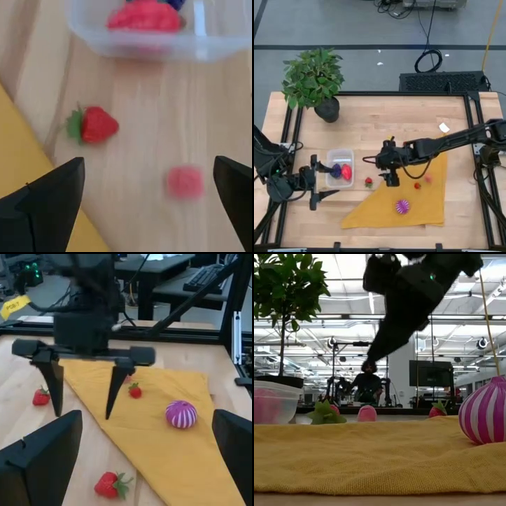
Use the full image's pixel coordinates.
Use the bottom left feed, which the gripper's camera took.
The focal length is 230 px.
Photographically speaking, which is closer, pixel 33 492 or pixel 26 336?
pixel 33 492

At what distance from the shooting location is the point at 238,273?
0.576 m

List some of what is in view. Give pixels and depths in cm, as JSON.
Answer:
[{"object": "purple striped ball", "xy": [182, 414], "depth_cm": 39.1}]

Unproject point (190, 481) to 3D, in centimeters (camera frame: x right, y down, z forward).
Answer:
(9.4, 14.6, 32.4)

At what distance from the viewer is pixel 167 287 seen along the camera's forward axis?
3.239ft

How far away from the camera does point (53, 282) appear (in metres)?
4.527

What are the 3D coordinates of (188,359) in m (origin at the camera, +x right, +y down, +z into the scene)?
(0.170, -0.055, 0.621)

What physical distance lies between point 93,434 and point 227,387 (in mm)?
326

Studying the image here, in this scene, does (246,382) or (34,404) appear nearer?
(34,404)

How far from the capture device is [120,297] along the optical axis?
31.4cm

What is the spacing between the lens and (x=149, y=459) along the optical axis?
1.156 ft

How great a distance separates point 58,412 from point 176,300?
815 mm

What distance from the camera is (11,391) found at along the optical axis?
0.509 m

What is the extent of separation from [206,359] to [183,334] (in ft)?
0.477

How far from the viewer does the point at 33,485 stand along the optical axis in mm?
64

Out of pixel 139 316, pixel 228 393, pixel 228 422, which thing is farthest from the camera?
pixel 139 316

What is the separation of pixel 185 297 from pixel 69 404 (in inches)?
27.71

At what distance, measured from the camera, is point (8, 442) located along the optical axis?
39.0 centimetres
